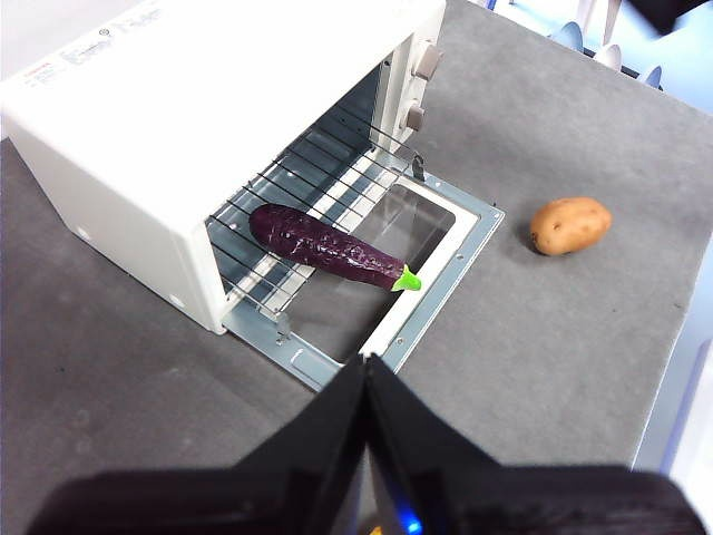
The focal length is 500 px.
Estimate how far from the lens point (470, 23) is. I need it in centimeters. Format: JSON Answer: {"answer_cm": 83.0}
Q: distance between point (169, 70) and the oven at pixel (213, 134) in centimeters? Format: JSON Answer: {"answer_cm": 7.8}
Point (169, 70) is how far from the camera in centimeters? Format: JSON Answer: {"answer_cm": 40.3}
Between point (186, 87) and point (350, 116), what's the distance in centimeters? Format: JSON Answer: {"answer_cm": 22.7}
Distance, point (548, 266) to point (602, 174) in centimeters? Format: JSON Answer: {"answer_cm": 18.2}
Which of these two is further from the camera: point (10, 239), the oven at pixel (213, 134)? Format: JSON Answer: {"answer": "point (10, 239)"}
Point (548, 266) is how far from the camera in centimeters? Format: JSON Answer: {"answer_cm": 59.3}
